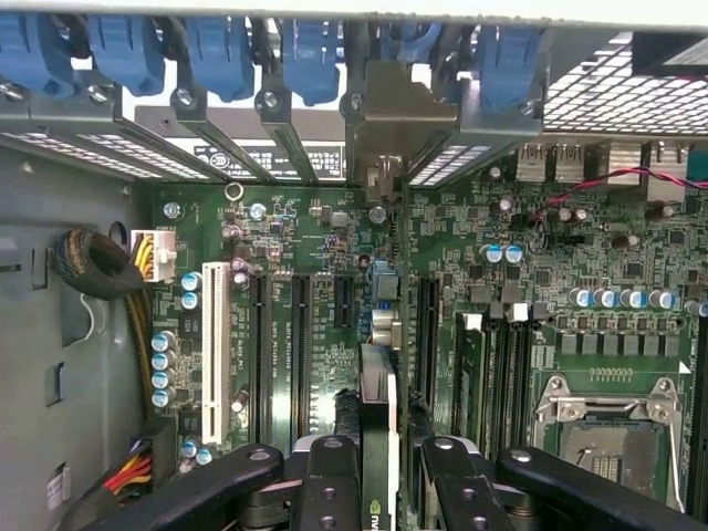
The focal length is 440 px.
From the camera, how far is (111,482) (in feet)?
0.569

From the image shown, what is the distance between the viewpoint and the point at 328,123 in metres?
0.110

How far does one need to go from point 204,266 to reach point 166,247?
0.063ft

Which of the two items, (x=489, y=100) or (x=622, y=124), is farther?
(x=622, y=124)

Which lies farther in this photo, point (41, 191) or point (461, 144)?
point (41, 191)

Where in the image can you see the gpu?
(379,426)

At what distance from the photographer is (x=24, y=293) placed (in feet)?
0.461

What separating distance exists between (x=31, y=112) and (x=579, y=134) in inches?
7.31

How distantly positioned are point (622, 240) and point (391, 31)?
0.566 feet

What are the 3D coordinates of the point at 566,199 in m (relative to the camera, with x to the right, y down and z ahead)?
(0.105, -0.035, 0.212)

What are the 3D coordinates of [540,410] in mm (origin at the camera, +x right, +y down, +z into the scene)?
(94, 71, 218)

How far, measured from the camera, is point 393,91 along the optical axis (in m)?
0.103

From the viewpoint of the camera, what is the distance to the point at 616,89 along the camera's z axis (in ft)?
0.421

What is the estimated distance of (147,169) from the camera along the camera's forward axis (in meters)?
0.172

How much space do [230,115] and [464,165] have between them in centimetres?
7.9

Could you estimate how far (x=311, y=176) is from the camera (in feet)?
0.630

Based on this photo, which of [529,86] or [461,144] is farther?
[461,144]

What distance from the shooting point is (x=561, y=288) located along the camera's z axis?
0.216m
